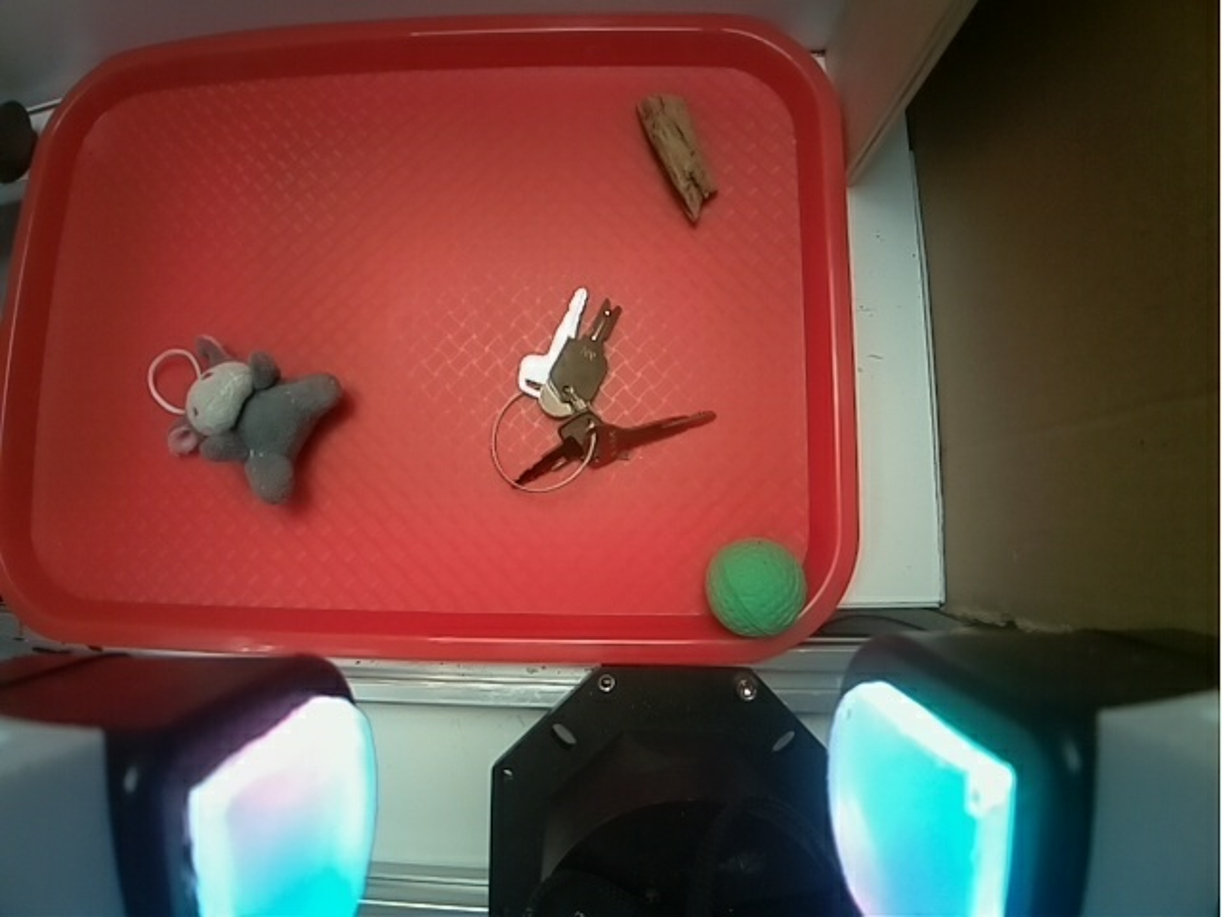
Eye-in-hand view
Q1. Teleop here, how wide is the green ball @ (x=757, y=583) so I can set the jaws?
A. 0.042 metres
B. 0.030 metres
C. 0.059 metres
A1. A

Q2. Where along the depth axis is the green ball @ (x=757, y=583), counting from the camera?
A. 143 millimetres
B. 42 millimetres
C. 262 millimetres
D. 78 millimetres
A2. C

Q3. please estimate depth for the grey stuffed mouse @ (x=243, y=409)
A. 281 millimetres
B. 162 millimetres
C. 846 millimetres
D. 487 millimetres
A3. A

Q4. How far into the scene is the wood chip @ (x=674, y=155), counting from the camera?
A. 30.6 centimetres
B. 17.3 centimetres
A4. A

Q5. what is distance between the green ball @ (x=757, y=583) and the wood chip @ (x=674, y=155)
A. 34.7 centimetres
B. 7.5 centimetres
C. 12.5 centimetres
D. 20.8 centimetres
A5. D

